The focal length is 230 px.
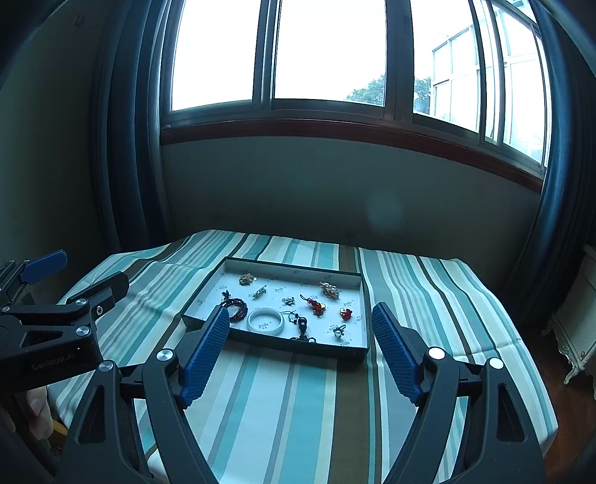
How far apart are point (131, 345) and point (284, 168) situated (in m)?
0.776

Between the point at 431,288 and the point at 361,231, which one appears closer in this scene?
the point at 431,288

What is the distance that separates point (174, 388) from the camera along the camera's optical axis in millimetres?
60

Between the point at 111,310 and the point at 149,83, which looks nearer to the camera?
the point at 111,310

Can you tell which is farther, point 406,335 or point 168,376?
point 406,335

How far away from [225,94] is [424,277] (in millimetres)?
1087

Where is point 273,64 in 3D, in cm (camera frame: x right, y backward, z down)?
(-11.7, -73.4, -79.8)

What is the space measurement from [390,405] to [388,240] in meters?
0.765

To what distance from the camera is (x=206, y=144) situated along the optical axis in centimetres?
83.5

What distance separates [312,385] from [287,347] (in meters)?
0.076

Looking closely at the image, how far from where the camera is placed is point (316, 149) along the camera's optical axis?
0.801 metres

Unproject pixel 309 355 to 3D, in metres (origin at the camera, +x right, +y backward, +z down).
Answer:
(0.015, -0.346, 0.173)

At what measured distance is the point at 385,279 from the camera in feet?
1.860

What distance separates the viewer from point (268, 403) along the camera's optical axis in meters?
0.266

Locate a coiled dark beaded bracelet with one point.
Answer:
(240, 312)

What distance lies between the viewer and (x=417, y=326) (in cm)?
39.7

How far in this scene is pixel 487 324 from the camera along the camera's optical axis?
15.03 inches

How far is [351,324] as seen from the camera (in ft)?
1.337

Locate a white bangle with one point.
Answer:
(264,319)

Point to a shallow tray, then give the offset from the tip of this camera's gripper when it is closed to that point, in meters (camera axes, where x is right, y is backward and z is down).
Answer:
(209, 293), offset (-0.199, -0.332, 0.059)
